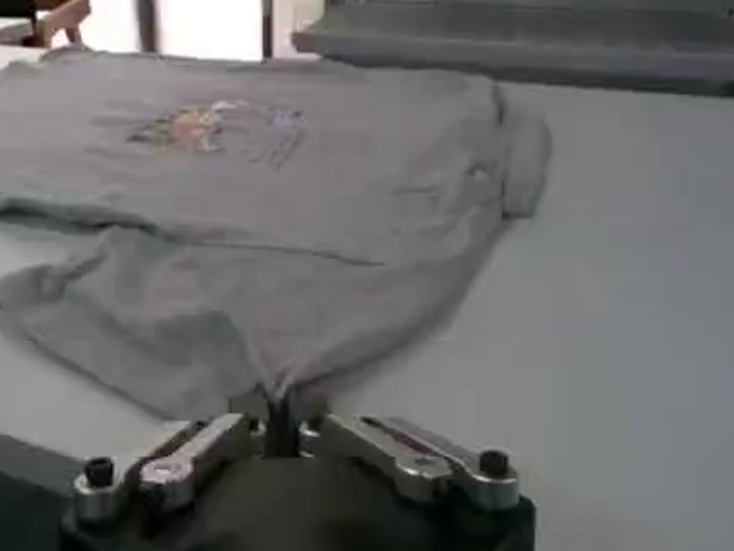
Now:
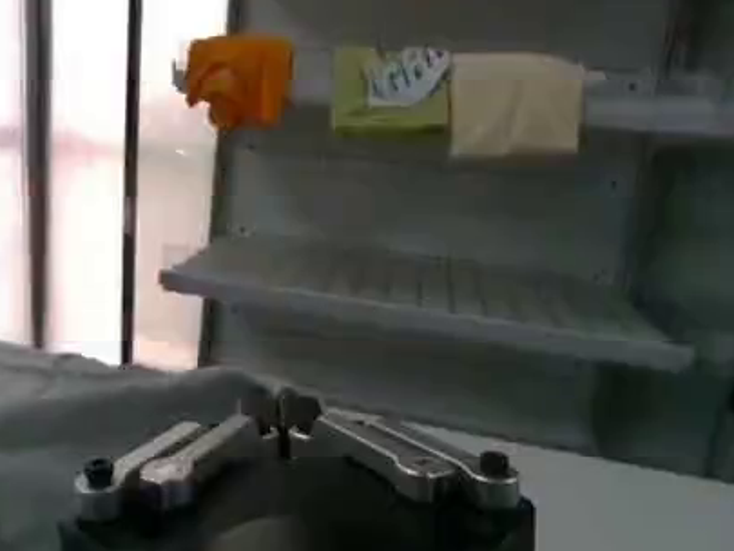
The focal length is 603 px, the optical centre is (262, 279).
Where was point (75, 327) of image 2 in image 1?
hidden
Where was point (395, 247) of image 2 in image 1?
[512, 1]
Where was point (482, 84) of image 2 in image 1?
out of view
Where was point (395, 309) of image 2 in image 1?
[520, 47]
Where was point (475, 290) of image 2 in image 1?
[598, 30]
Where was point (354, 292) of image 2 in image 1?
[477, 37]
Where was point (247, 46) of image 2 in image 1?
out of view
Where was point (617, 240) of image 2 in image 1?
out of view
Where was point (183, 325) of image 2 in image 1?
hidden
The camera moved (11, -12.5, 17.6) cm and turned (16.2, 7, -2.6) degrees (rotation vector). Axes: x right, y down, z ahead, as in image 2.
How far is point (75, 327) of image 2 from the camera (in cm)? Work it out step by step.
Match in image 1: hidden, so can't triangulate
Depth by eye ≈ 196.5 cm
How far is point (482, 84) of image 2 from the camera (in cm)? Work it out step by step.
Match in image 1: out of view, so can't triangulate
Depth by eye ≈ 92.8 cm
